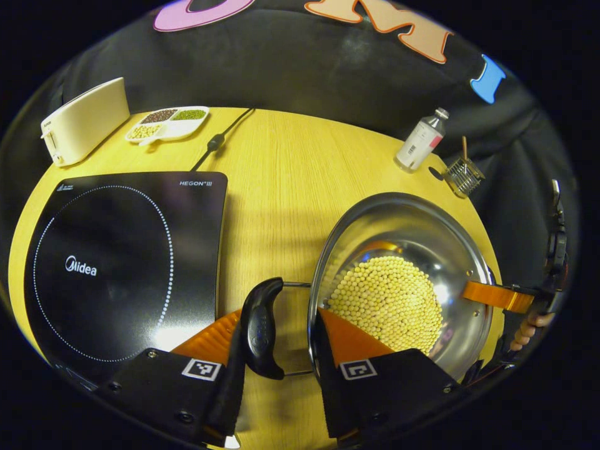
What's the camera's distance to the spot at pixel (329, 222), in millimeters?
The spot at pixel (329, 222) sits about 242 mm away.
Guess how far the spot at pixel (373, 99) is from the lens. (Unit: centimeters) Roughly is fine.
It's about 37 cm away.
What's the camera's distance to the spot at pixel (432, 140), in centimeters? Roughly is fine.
Roughly 29 cm from the viewpoint.
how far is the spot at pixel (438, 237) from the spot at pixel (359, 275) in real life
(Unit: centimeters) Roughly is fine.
Somewhere around 12 cm.
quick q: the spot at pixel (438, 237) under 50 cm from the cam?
yes
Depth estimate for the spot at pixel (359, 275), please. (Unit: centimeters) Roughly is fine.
About 21 cm.
